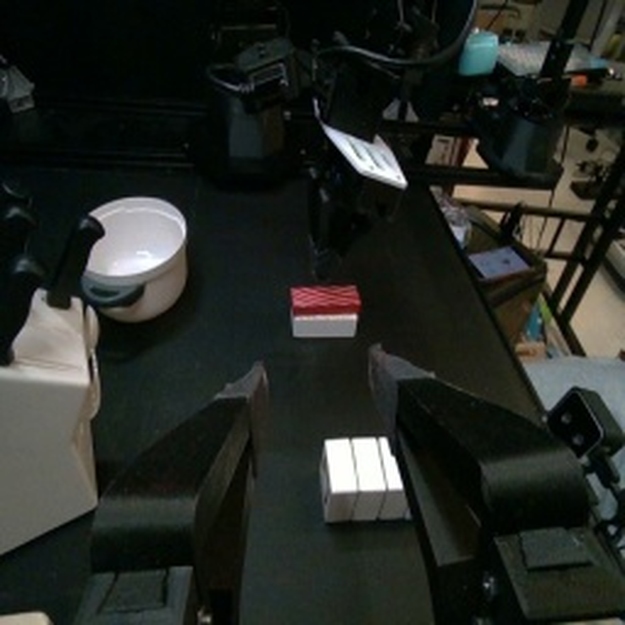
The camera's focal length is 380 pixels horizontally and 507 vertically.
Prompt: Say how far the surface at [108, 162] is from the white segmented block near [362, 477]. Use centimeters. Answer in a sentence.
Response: The actual distance between the surface at [108, 162] and the white segmented block near [362, 477] is close to 58.2 centimeters.

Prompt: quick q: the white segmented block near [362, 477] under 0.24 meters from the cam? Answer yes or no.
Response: No.

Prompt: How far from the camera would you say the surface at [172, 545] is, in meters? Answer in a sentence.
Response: The surface at [172, 545] has a depth from the camera of 0.068 meters.

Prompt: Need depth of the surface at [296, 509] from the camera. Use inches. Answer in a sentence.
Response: The range from the camera to the surface at [296, 509] is 13.0 inches.

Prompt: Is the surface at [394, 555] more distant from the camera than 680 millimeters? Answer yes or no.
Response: No.

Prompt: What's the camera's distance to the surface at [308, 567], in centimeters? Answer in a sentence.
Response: The surface at [308, 567] has a depth from the camera of 30.4 centimeters.

